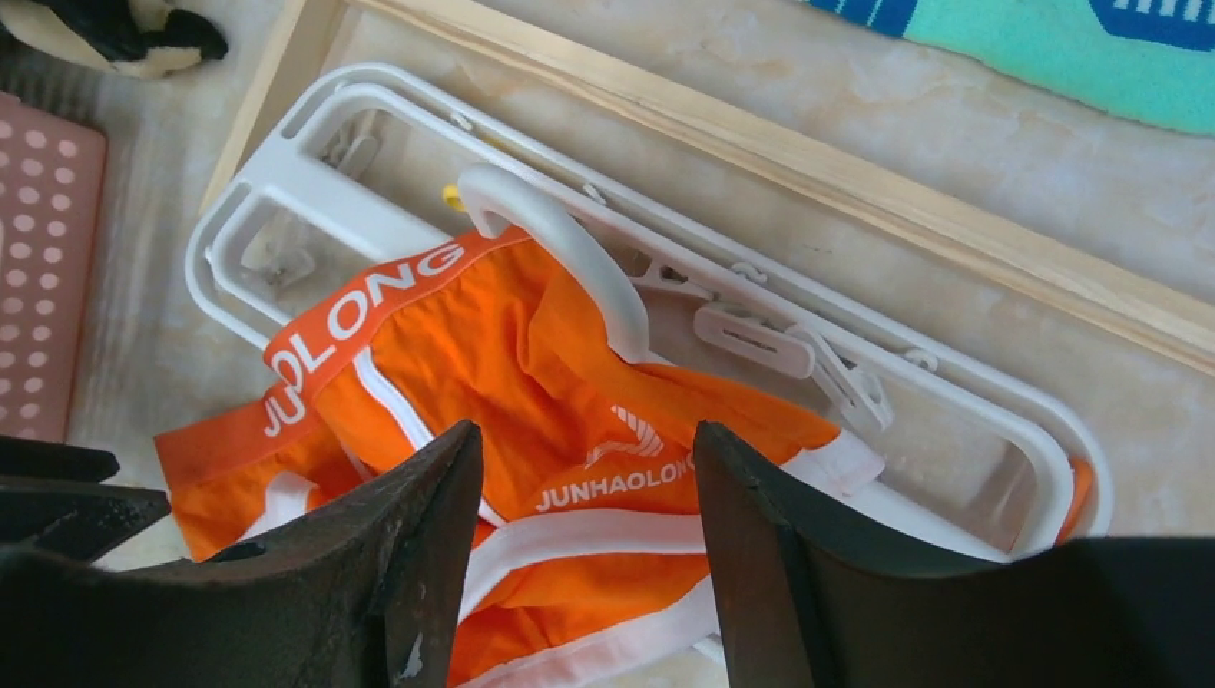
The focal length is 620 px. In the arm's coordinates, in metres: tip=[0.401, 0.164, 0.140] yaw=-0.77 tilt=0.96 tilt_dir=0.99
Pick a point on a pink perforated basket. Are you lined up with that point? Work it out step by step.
Pink perforated basket: pixel (52, 151)
Going straight down, the gripper lands at: (639, 422)
Offset right in the picture ≈ -0.315 m
Offset up in the picture ≈ 0.133 m
Picture right, in the arm's axes = (cos(yaw), sin(yaw)) = (cos(-0.77), sin(-0.77)) = (0.718, -0.696)
Picture up, in the arm's axes = (-sin(yaw), cos(yaw)) = (0.696, 0.718)
Move = offset right · picture right + offset up · picture up = -0.315 · (0.718, -0.696) + 0.133 · (0.696, 0.718) = (-0.134, 0.315) m
Goal = tip + move = (0.401, 0.164) + (-0.134, 0.315) = (0.267, 0.479) m
Distance to move = √((-0.134)² + 0.315²) = 0.342 m
Lined up (within 0.02 m)? 0.342 ≥ 0.02, so no
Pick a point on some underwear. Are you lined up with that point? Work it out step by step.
Underwear: pixel (457, 336)
Going straight down, the gripper lands at: (639, 422)
Offset right in the picture ≈ -0.065 m
Offset up in the picture ≈ 0.029 m
Picture right, in the arm's axes = (cos(yaw), sin(yaw)) = (cos(-0.77), sin(-0.77)) = (0.718, -0.696)
Picture up, in the arm's axes = (-sin(yaw), cos(yaw)) = (0.696, 0.718)
Move = offset right · picture right + offset up · picture up = -0.065 · (0.718, -0.696) + 0.029 · (0.696, 0.718) = (-0.026, 0.066) m
Goal = tip + move = (0.401, 0.164) + (-0.026, 0.066) = (0.375, 0.230) m
Distance to move = √((-0.026)² + 0.066²) = 0.071 m
Lined up (within 0.02 m)? 0.071 ≥ 0.02, so no
